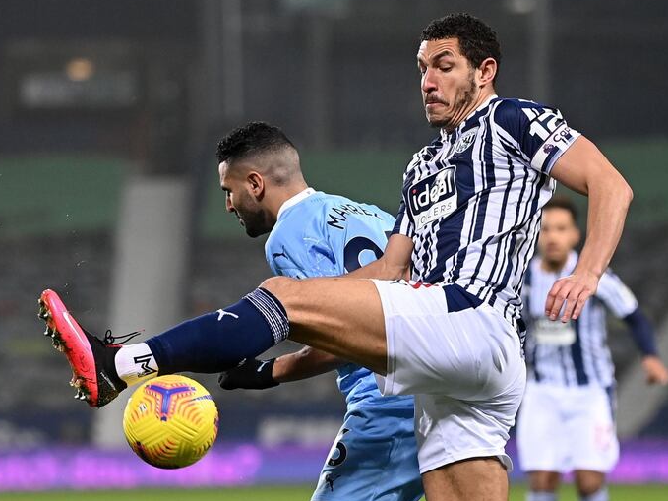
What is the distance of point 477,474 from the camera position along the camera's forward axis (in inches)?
326

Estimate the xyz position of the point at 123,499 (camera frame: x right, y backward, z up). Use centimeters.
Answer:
(-192, -2331, -227)

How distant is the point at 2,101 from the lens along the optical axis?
39.3 m

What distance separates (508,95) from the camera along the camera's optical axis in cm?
3581

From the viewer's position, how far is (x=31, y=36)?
39589mm

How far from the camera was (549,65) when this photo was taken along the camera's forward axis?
37435 millimetres

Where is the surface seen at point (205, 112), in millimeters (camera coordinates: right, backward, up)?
(-1935, -38310, 2068)

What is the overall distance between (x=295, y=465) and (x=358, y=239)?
17.5 metres

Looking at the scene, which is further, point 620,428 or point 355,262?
point 620,428

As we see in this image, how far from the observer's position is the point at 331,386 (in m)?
32.8

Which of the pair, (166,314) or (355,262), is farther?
(166,314)

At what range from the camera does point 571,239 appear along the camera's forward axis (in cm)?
1557

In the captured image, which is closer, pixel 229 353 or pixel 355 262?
pixel 229 353

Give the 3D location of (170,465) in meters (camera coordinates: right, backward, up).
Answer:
(-0.53, -8.25, -0.69)

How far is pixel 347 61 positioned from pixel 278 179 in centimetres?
2890

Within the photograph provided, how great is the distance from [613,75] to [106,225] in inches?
317

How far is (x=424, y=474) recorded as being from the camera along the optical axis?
848 centimetres

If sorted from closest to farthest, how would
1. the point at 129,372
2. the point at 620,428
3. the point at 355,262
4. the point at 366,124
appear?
the point at 129,372
the point at 355,262
the point at 620,428
the point at 366,124

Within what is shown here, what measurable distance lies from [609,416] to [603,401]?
105mm

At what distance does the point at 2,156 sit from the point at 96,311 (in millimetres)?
3120

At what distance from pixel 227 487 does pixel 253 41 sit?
14274 mm

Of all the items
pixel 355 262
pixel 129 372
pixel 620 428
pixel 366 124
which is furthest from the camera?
pixel 366 124

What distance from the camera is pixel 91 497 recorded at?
24065 mm
